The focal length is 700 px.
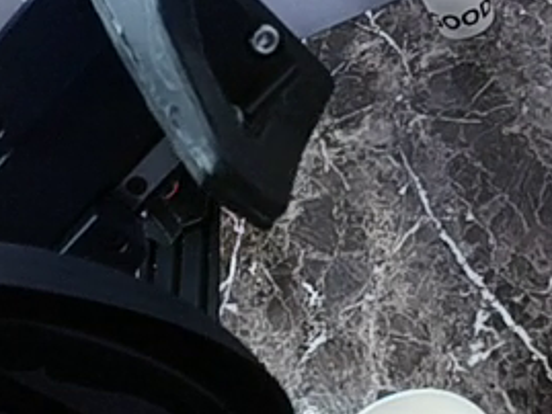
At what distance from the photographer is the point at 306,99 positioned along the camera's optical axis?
0.502 ft

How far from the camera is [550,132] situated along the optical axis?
1.801 ft

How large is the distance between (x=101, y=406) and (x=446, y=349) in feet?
1.320

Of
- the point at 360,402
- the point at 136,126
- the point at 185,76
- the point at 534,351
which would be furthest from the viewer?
the point at 360,402

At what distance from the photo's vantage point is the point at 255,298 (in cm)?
57.8

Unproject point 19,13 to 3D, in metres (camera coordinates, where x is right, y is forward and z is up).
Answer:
(-0.059, 0.150, 0.044)

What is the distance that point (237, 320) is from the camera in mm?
569

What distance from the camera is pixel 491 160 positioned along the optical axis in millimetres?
560

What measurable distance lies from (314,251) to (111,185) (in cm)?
41.0

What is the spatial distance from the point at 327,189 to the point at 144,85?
51.9 cm

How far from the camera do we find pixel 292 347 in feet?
1.726

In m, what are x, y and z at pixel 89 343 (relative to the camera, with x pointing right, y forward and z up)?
(-0.020, 0.075, -0.015)

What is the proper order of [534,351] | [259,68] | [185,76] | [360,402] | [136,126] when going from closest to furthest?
[185,76] < [259,68] < [136,126] < [534,351] < [360,402]

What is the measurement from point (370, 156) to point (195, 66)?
1.729 feet

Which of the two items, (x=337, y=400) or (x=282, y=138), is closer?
(x=282, y=138)

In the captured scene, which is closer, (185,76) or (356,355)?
(185,76)

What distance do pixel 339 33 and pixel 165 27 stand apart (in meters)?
0.707

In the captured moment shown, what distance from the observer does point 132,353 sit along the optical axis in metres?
0.077

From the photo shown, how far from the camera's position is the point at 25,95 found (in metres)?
0.160

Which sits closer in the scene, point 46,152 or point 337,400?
point 46,152

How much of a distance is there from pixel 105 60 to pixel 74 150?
0.027 metres

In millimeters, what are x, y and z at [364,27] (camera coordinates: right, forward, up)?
(102, 786, 205)

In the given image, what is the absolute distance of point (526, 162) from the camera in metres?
0.541
